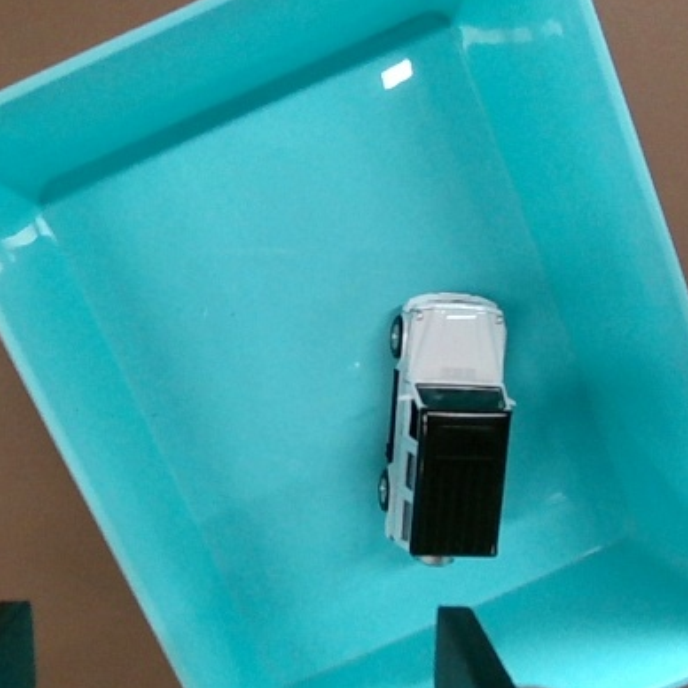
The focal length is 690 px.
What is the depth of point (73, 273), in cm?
34.2
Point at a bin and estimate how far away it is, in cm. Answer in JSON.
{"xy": [0, 247], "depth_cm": 27.6}
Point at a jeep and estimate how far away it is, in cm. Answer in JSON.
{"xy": [445, 428], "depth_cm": 31.0}
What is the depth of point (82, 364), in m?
0.31
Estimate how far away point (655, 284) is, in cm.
27.3
